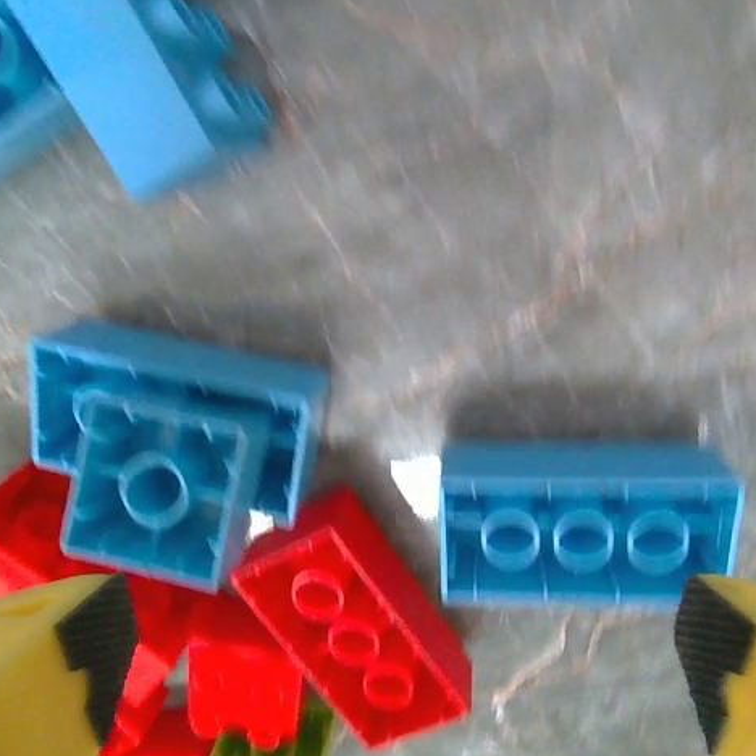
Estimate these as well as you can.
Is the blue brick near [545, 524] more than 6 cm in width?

No

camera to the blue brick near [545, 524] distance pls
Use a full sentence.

From where the picture was taken, the blue brick near [545, 524] is about 14.3 cm away.

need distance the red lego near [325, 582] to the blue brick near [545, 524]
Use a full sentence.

The vector from the red lego near [325, 582] to the blue brick near [545, 524] has a length of 5.4 cm.

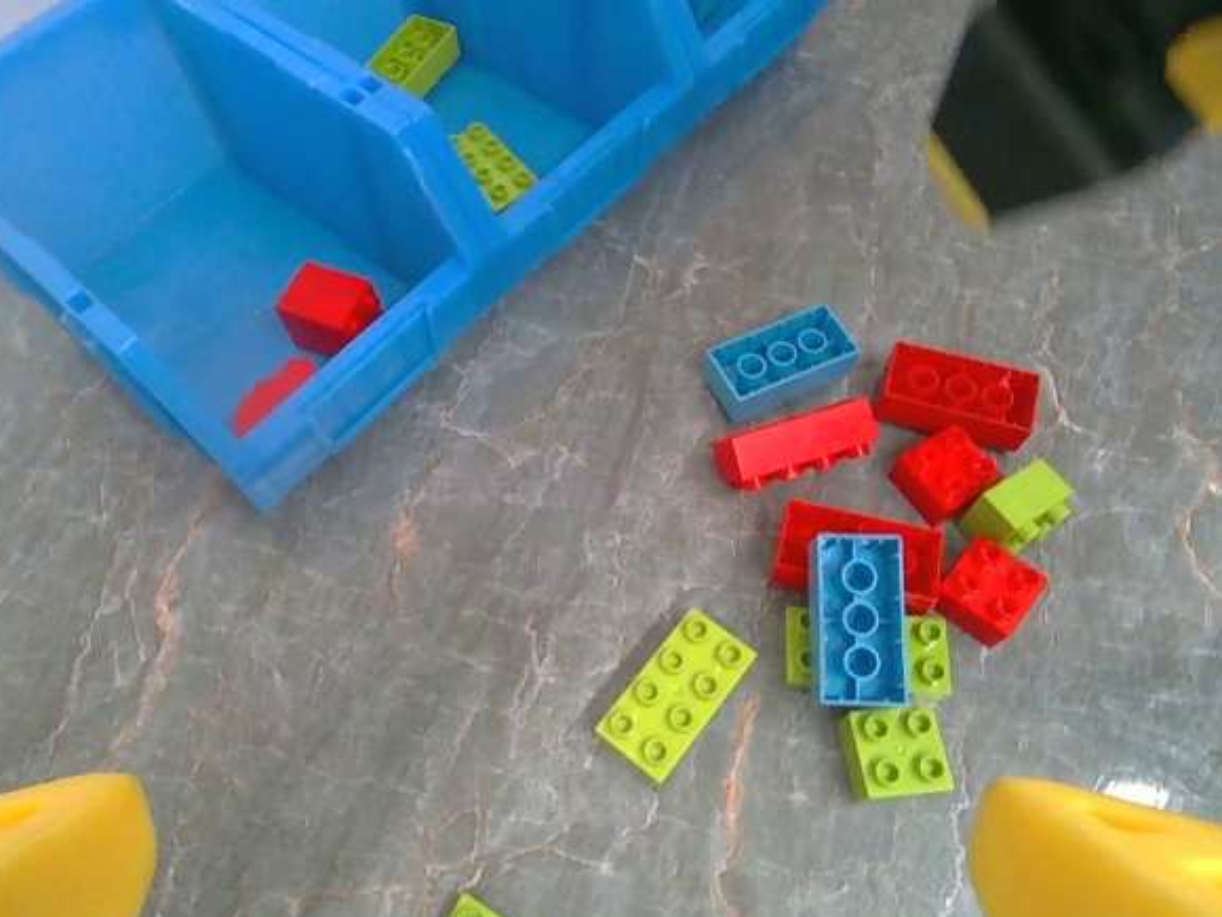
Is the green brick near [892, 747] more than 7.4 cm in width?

No

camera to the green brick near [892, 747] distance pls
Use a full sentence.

From where the picture was taken, the green brick near [892, 747] is about 30.6 cm away.

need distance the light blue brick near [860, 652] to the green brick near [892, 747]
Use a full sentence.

The vector from the light blue brick near [860, 652] to the green brick near [892, 747] has a length of 3.6 cm.

